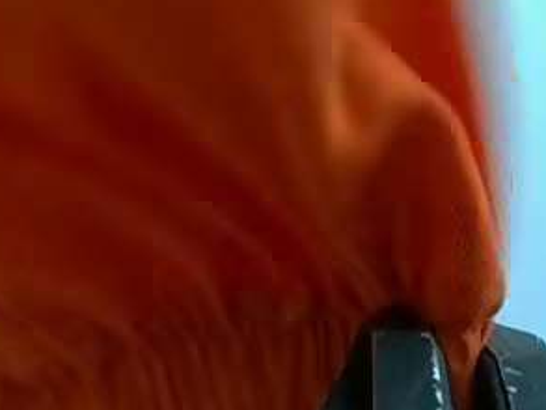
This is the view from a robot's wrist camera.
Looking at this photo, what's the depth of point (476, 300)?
3.1 inches
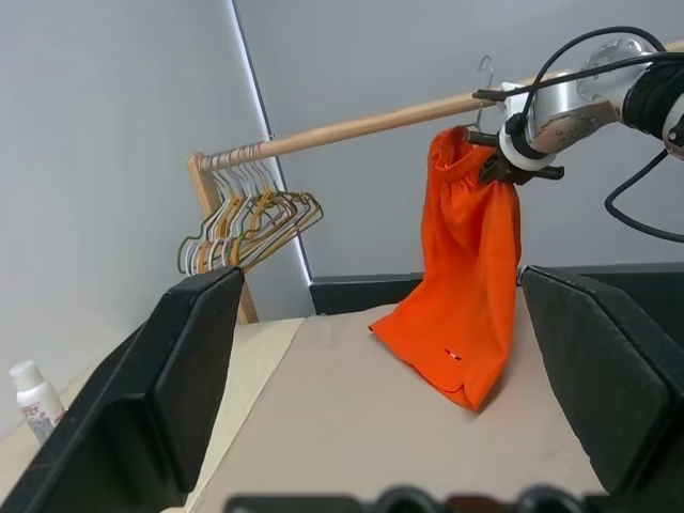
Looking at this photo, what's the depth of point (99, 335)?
30.0 inches
